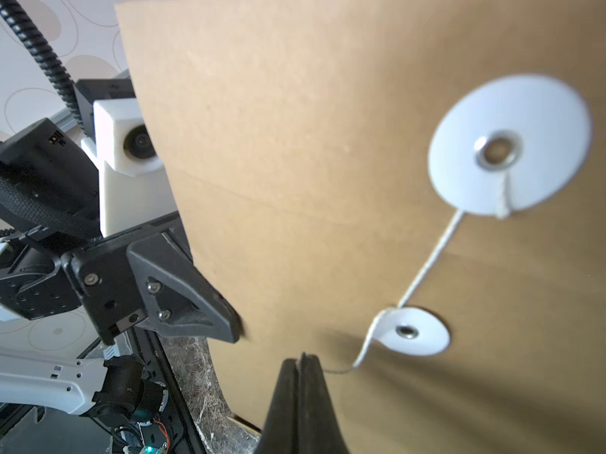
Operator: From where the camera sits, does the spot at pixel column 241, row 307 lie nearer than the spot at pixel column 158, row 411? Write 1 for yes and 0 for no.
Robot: 1
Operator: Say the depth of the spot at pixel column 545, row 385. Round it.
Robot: About 3 in.
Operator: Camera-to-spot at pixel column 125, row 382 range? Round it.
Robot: About 17 in.
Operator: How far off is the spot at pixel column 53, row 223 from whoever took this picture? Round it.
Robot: About 7 in.
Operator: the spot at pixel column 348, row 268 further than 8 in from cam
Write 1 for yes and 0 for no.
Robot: 0
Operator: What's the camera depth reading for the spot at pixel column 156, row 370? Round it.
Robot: About 22 in.
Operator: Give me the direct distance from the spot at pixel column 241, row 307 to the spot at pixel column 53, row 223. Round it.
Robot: About 7 in.
